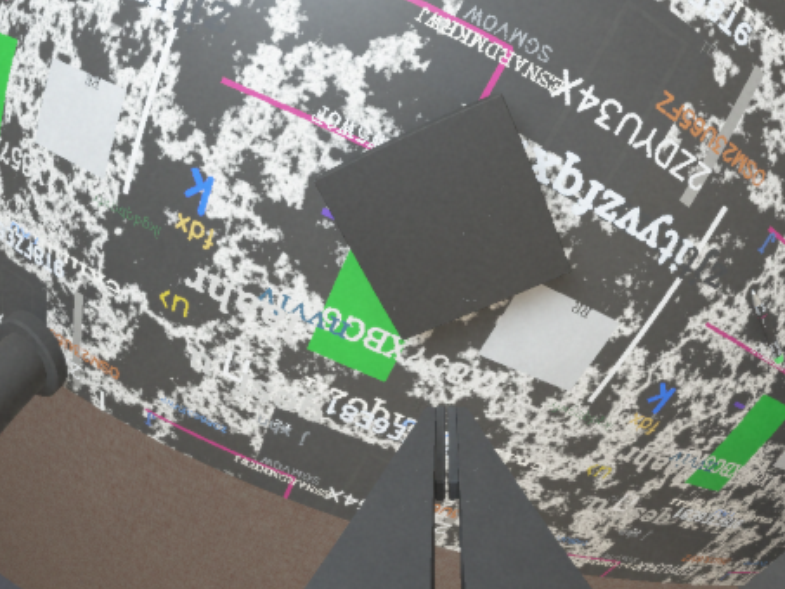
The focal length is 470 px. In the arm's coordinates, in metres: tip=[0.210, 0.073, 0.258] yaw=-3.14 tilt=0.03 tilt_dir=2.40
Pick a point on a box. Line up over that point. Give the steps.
Box: pixel (446, 217)
Where the gripper would land: (441, 225)
Error right in the image ≈ 0.003 m
Error up in the image ≈ 0.005 m
Image right, in the arm's axes = (cos(yaw), sin(yaw)) = (cos(-3.14), sin(-3.14)) = (-1.000, -0.002)
Image up, in the arm's axes = (-sin(yaw), cos(yaw)) = (0.002, -1.000)
Move = error right * image right + error up * image up = 0.003 * (-1.000, -0.002) + 0.005 * (0.002, -1.000) = (-0.003, -0.005) m
New position = tip + move = (0.210, 0.073) + (-0.003, -0.005) = (0.207, 0.068) m
Distance to move = sqrt((-0.003)^2 + (-0.005)^2) = 0.006 m
Lined up already (within 0.02 m)? 0.006 < 0.02, so yes
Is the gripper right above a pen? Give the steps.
Pen: pixel (766, 328)
Where the gripper would land: (441, 225)
Error right in the image ≈ 0.274 m
Error up in the image ≈ -0.089 m
Image right, in the arm's axes = (cos(yaw), sin(yaw)) = (cos(-3.14), sin(-3.14)) = (-1.000, -0.002)
Image up, in the arm's axes = (-sin(yaw), cos(yaw)) = (0.002, -1.000)
Move = error right * image right + error up * image up = 0.274 * (-1.000, -0.002) + (-0.089) * (0.002, -1.000) = (-0.274, 0.088) m
New position = tip + move = (0.210, 0.073) + (-0.274, 0.088) = (-0.064, 0.161) m
Distance to move = sqrt((-0.274)^2 + 0.088^2) = 0.288 m
Lined up (within 0.02 m)? 0.288 >= 0.02, so no
